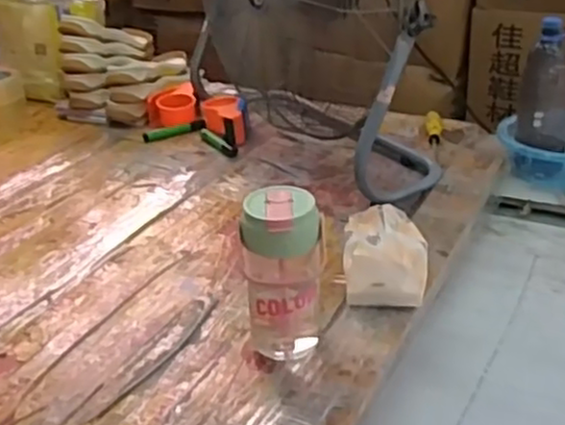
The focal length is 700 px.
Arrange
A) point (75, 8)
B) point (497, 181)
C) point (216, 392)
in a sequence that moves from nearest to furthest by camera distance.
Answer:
point (216, 392) → point (497, 181) → point (75, 8)

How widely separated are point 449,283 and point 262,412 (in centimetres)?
35.4

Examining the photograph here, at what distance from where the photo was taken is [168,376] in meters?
0.780

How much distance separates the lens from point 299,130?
1338mm

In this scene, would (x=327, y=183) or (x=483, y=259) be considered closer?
(x=483, y=259)

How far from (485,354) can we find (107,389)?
439 millimetres

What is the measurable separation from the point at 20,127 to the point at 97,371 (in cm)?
87.0

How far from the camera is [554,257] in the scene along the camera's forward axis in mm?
1013

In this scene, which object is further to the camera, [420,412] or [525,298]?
[525,298]

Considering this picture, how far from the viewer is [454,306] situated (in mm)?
916

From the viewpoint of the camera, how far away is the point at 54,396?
0.766 m

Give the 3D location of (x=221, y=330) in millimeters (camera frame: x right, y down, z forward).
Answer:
(-71, 138, 836)

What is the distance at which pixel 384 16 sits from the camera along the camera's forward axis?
3.711 ft

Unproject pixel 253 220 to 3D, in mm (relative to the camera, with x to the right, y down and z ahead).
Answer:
(-29, 8, 709)

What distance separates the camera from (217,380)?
2.519 feet

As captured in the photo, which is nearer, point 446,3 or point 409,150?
point 409,150

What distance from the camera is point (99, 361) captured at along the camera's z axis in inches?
31.76

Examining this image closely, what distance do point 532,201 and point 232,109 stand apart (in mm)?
574

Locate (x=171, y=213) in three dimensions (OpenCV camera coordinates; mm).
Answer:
(-173, 2, 1107)

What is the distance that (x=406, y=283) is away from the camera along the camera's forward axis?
2.667ft

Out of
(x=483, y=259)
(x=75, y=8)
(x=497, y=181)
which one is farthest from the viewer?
(x=75, y=8)

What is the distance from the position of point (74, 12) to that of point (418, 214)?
37.02 inches

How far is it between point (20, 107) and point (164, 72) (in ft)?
1.075
